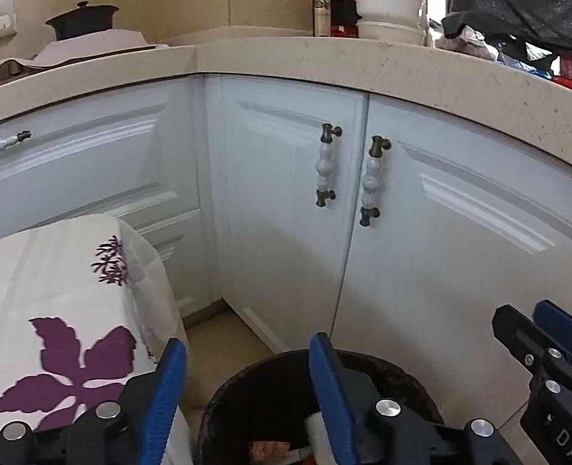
In camera coordinates, the spot at pixel <155, 304> has a depth of 40.8 cm.
Looking through the camera, the round black trash bin at <403, 381> is about 35.4 cm away.
The spot at pixel <319, 373> sits 10.0 cm from the camera.
From the viewpoint of this photo, the spot at pixel <22, 192> is 45.6 cm away.
The spot at pixel <262, 141> lies at roughly 55.3 cm from the camera.
From where the picture was taken, the spot at pixel <453, 146> is about 30.6 cm away.
The additional distance from the camera to the spot at pixel <356, 281>, beyond the spot at pixel <225, 413>, is 15.7 cm.
Straight-line distance, the round black trash bin at <403, 381> to the spot at pixel <225, 413>: 21.7 cm.
